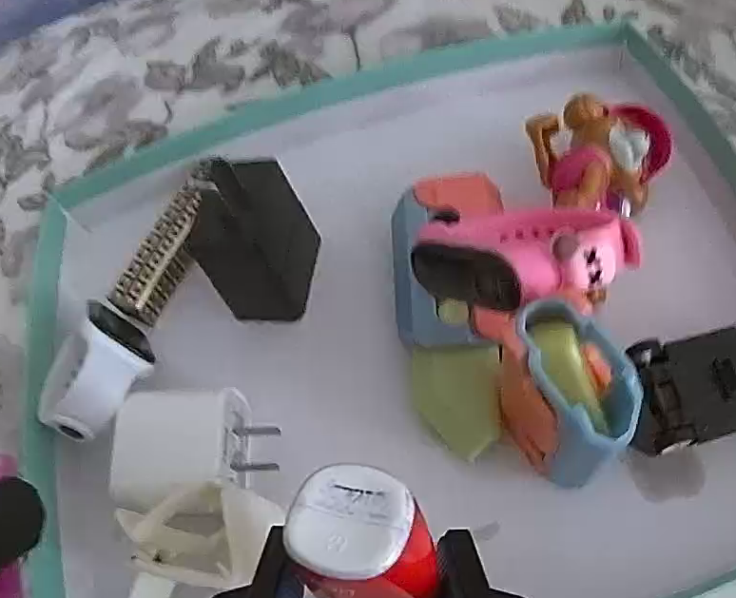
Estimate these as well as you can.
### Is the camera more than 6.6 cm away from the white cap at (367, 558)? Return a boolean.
True

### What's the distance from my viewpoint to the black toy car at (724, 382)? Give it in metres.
0.158

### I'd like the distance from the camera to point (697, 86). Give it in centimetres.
25.6

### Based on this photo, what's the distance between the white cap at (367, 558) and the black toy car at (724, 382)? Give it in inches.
5.3

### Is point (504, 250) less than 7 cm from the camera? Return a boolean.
False

